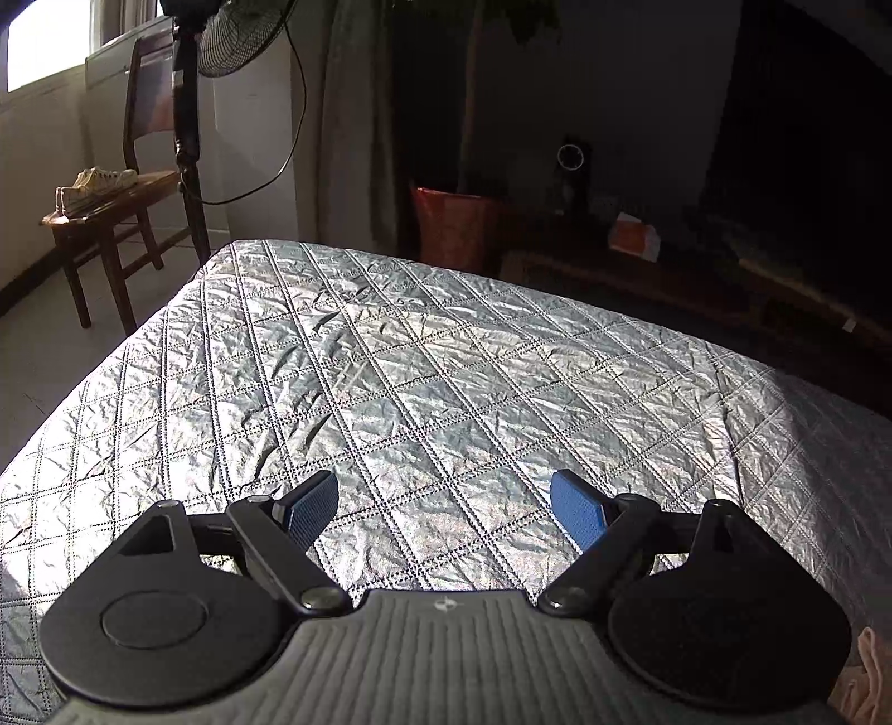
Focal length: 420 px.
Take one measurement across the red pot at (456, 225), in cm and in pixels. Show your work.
Real size ~ 17.4 cm
Opposite edges: (419, 225), (493, 237)
Apparent size = sqrt((493 - 419)**2 + (237 - 225)**2) = 75 px
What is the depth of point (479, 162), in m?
0.884
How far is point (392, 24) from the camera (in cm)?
70.6
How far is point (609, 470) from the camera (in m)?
0.305
